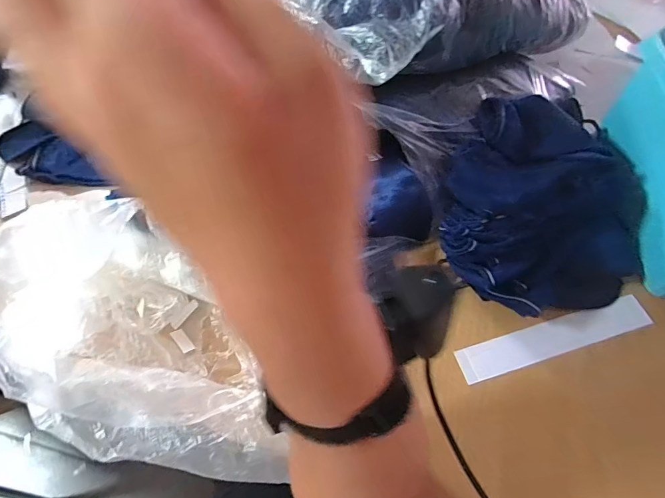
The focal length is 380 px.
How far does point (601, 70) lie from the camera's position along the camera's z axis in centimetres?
60.2

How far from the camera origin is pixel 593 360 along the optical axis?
411 mm

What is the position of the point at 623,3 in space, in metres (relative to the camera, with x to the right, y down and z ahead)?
(0.505, -0.429, 0.666)

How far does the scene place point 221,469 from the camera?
354mm

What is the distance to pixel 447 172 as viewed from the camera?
16.49 inches

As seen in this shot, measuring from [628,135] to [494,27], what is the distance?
0.644 ft

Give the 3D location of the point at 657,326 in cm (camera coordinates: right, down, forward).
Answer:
(33.9, 8.0, 41.7)

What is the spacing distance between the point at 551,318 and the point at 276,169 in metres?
0.411

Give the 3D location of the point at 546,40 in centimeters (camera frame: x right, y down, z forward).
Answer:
(26.9, -26.5, 48.3)

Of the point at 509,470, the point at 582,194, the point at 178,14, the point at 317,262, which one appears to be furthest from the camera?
the point at 582,194

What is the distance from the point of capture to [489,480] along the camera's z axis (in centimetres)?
35.8

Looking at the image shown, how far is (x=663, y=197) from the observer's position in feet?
1.291

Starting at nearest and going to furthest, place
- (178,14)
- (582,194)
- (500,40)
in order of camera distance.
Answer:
(178,14), (582,194), (500,40)

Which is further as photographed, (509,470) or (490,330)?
(490,330)

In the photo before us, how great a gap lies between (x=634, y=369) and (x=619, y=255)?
4.66 inches

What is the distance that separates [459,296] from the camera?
43.5 centimetres

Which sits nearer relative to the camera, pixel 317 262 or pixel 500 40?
pixel 317 262

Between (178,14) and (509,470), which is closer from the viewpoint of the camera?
(178,14)

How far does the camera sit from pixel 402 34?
37.8cm

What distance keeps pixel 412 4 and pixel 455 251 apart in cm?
26.0

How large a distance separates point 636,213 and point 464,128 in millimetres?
211

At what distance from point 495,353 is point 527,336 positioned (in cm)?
4.1

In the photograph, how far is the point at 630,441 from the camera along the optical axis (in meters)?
0.387
